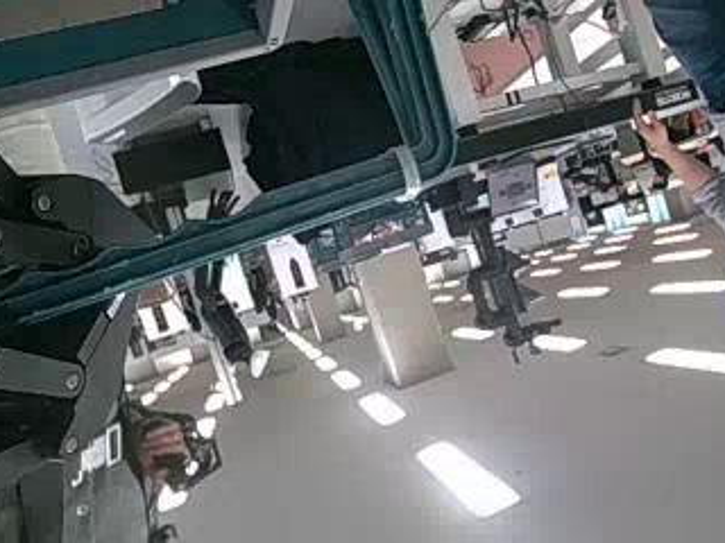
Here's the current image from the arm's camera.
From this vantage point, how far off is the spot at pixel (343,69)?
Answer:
2.38 m
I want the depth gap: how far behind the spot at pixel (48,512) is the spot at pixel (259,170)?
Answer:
2.40 m
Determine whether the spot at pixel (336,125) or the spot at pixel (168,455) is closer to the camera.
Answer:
the spot at pixel (168,455)
